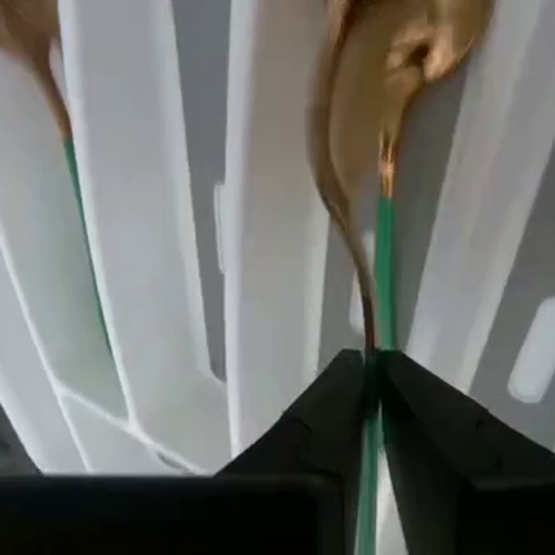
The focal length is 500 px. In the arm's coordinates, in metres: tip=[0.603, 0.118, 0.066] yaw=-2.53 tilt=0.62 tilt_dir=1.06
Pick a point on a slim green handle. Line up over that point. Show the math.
Slim green handle: at (386, 265)
Going straight down, the gripper lands at: (468, 257)
Offset right in the image ≈ -0.024 m
Offset up in the image ≈ -0.009 m
Image right, in the arm's axes = (cos(yaw), sin(yaw)) = (cos(-2.53), sin(-2.53)) = (-0.819, -0.574)
Image up, in the arm's axes = (-sin(yaw), cos(yaw)) = (0.574, -0.819)
Move = offset right × image right + offset up × image up = -0.024 × (-0.819, -0.574) + (-0.009) × (0.574, -0.819) = (0.014, 0.021) m
Target = tip + move = (0.603, 0.118) + (0.014, 0.021) = (0.617, 0.139) m
Length of the move = √(0.014² + 0.021²) = 0.025 m
Lined up to begin with (within 0.02 m)? 0.025 ≥ 0.02, so no
